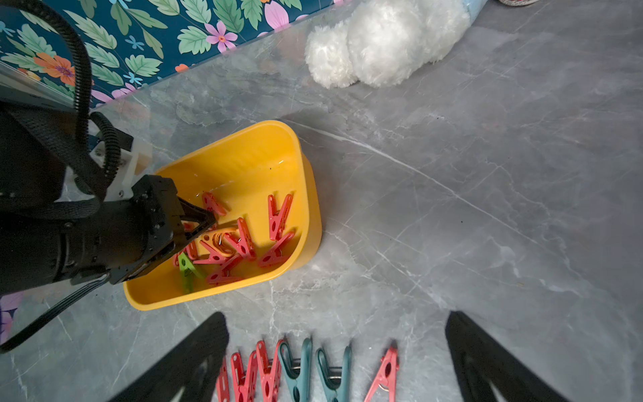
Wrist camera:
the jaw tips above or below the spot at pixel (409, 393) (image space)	above
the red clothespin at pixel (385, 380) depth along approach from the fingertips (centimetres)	5.0
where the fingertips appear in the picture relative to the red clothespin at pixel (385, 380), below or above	above
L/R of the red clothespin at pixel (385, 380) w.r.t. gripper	right
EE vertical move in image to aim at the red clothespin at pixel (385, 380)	down
